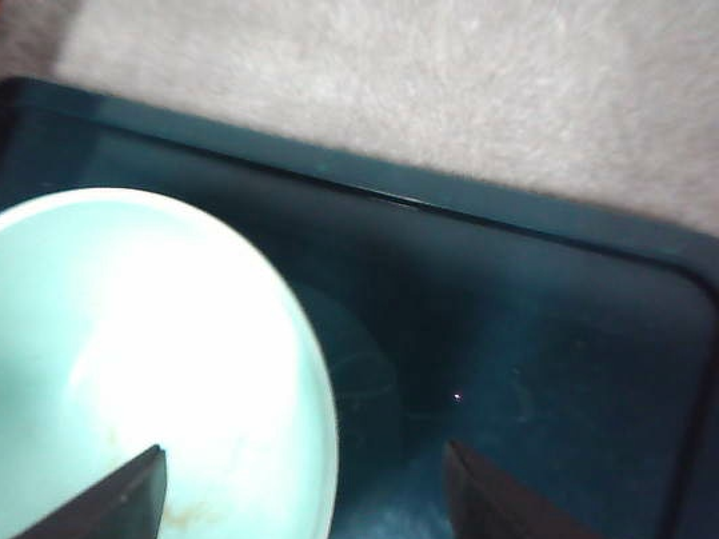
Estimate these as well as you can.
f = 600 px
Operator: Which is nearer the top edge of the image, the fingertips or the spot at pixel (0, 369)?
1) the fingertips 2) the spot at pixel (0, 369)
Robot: 2
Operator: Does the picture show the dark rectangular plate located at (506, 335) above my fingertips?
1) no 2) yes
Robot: 2
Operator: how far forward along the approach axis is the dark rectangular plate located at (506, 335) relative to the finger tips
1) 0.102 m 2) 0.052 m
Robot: 2
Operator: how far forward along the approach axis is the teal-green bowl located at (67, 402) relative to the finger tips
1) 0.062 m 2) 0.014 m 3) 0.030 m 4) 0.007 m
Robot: 1
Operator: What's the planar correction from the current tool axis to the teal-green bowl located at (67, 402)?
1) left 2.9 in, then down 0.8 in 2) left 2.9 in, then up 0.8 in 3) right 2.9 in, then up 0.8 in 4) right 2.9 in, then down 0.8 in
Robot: 1
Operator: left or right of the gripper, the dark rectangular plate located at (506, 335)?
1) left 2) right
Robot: 2
